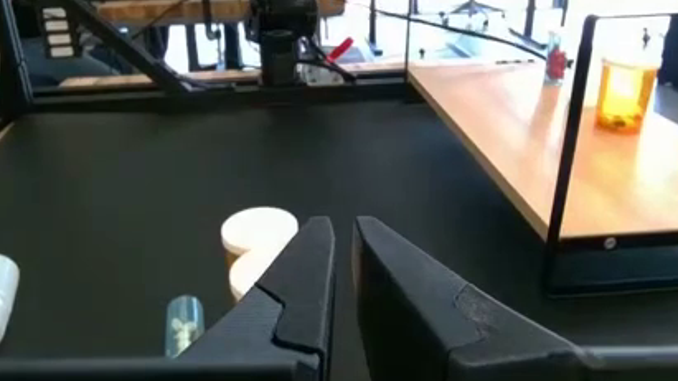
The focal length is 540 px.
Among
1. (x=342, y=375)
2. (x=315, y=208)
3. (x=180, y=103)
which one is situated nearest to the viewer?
(x=342, y=375)

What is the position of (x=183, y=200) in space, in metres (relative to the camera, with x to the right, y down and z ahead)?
(-0.147, 0.009, 0.500)

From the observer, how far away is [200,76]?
0.723 m

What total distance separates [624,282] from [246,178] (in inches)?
13.28

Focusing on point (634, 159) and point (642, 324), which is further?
point (634, 159)

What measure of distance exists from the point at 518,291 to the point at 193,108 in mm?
502

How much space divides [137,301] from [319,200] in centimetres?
18.9

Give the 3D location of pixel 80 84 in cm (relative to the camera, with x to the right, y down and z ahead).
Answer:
(-37.5, -15.2, 74.2)

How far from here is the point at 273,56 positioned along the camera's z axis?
69.4 cm

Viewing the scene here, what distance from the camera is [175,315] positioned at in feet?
1.067

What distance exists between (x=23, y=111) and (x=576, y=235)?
2.237 feet

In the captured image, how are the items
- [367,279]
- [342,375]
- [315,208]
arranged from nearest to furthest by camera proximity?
[367,279] → [342,375] → [315,208]

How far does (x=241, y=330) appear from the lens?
0.207 ft

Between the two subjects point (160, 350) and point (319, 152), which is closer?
point (160, 350)

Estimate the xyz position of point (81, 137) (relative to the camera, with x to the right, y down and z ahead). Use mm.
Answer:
(-319, -65, 640)

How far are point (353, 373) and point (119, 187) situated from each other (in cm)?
33.2

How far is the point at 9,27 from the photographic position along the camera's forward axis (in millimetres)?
630

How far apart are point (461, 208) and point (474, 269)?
96 millimetres

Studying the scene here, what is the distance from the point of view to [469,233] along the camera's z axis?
0.450m

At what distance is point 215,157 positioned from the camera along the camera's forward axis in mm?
586

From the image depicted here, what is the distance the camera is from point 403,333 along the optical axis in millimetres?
75

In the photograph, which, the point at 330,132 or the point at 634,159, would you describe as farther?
the point at 330,132

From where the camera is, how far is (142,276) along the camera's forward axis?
15.61 inches
